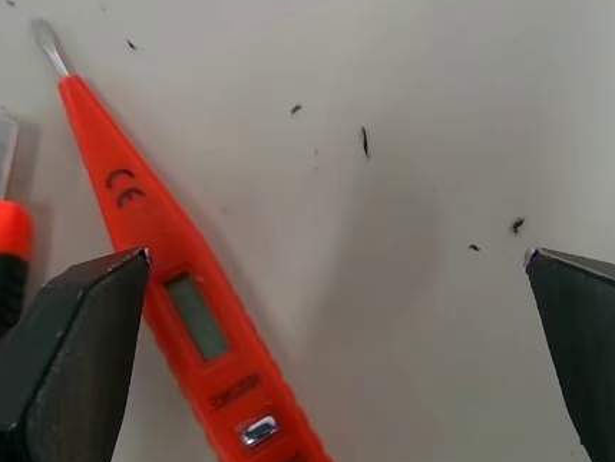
more distant: point column 316, row 151 or the slim orange tester screwdriver located at column 197, row 326 - Point column 316, row 151.
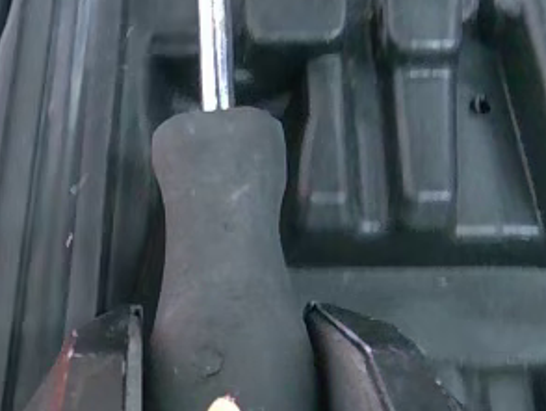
more distant: the long screwdriver located at column 212, row 406 or point column 327, row 292 - Point column 327, row 292.
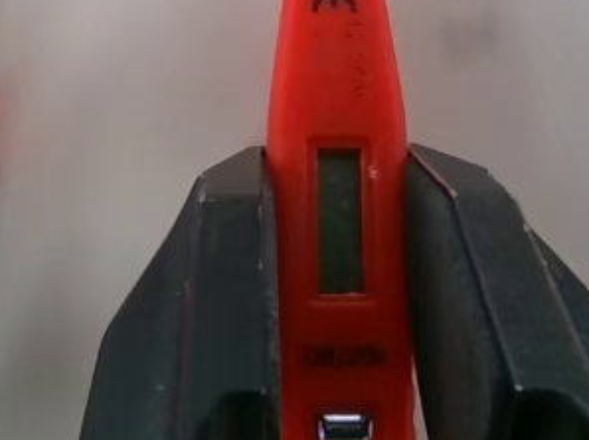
more distant: point column 418, row 296 or point column 493, row 60 - Point column 493, row 60.
